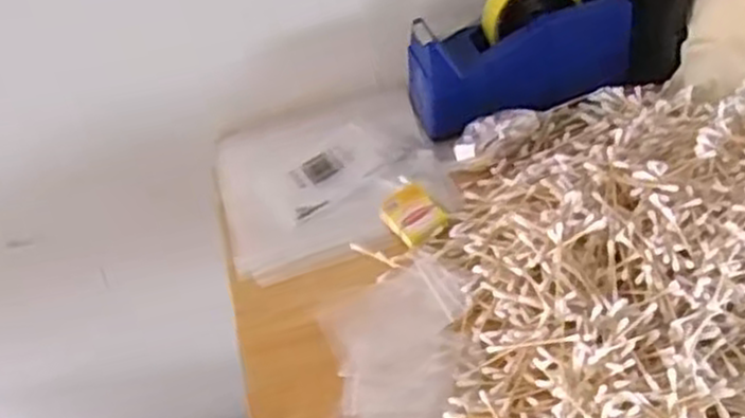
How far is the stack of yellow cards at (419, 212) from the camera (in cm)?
70.9
